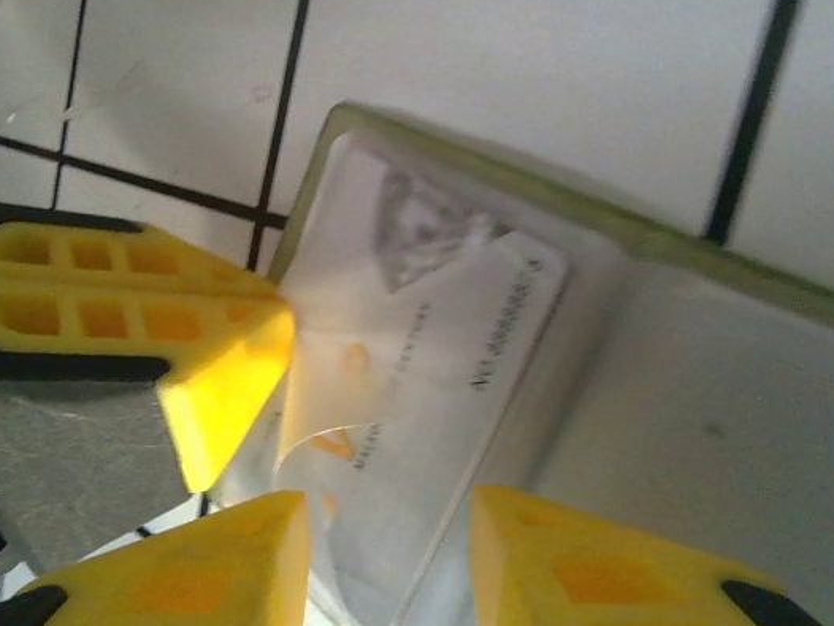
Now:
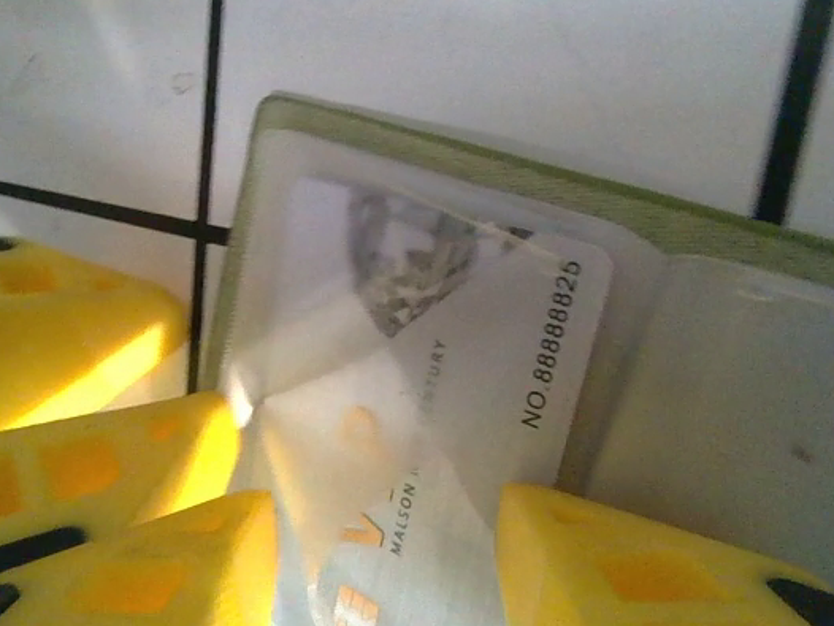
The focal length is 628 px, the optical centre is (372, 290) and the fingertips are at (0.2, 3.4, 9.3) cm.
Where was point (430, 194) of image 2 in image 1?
[446, 190]
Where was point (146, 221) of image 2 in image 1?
[215, 204]
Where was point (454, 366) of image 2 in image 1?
[431, 326]
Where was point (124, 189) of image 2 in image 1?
[200, 177]
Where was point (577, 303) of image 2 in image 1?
[534, 293]
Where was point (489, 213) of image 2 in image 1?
[485, 207]
